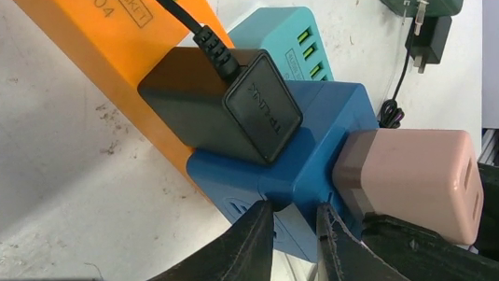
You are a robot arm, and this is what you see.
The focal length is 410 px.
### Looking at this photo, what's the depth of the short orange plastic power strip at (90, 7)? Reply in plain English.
It's 0.131 m away.

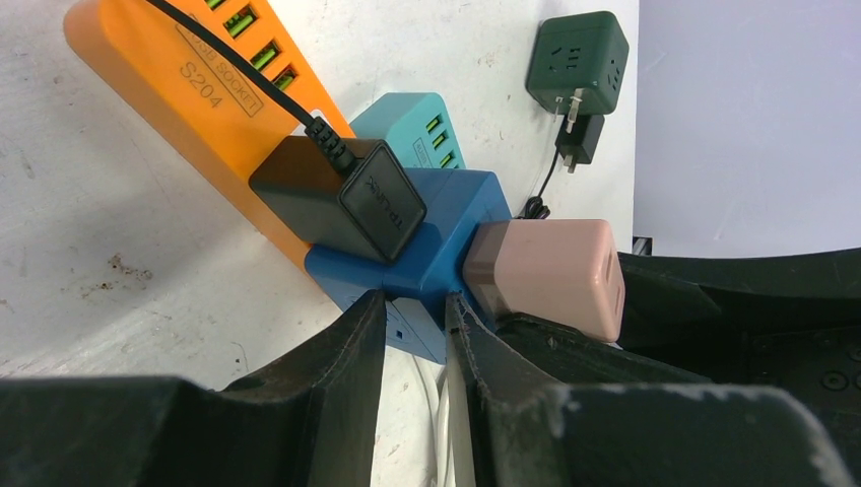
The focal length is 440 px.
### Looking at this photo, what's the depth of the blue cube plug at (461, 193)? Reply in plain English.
It's 0.155 m away.

